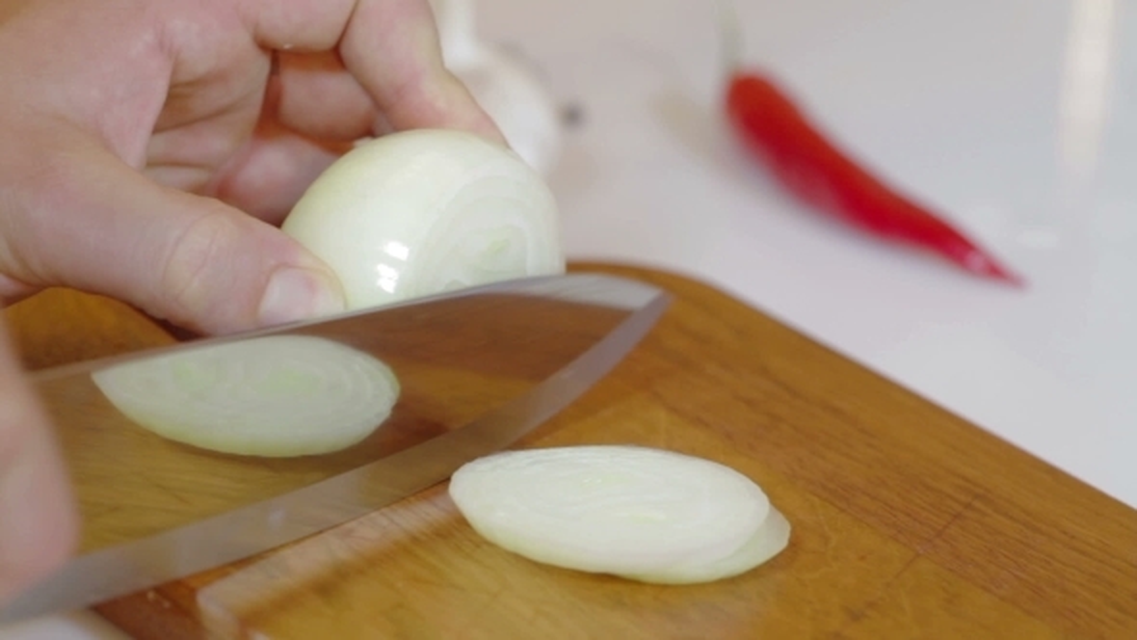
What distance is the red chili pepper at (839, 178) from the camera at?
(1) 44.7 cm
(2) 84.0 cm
1
